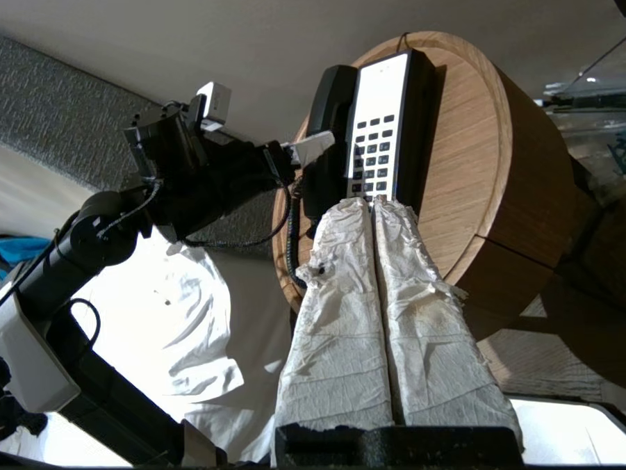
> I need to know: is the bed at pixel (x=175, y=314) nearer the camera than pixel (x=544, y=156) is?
No.
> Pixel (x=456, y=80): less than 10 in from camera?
No.
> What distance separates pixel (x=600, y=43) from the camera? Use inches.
27.6 in.
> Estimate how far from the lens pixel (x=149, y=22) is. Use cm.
72.9 cm.
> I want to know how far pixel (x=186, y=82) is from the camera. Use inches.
34.3 in.
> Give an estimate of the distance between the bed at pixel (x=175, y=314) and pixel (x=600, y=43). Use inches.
35.8 in.
